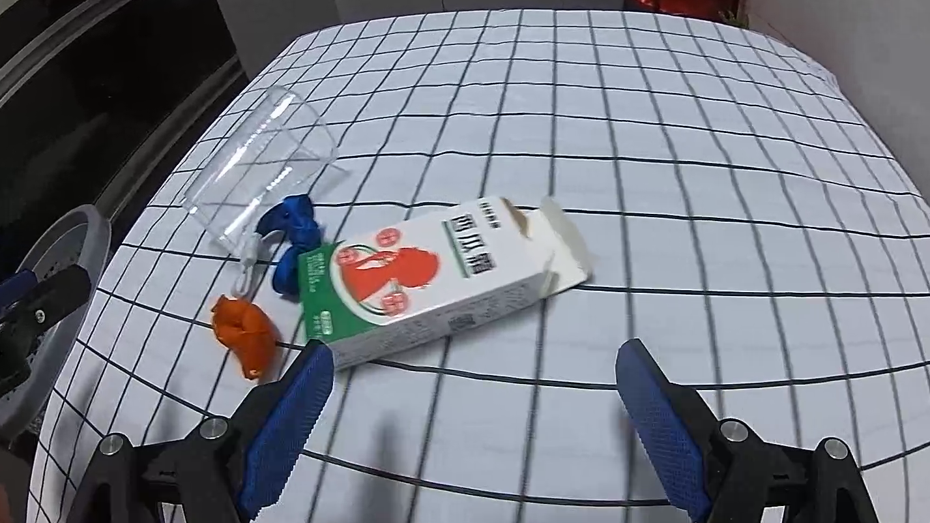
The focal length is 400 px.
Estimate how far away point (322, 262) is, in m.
0.168
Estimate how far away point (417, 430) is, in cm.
14.3
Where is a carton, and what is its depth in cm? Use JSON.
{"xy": [427, 278], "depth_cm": 15.8}
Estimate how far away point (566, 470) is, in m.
0.127
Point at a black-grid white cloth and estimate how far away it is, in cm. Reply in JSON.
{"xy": [474, 496], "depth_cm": 12.5}
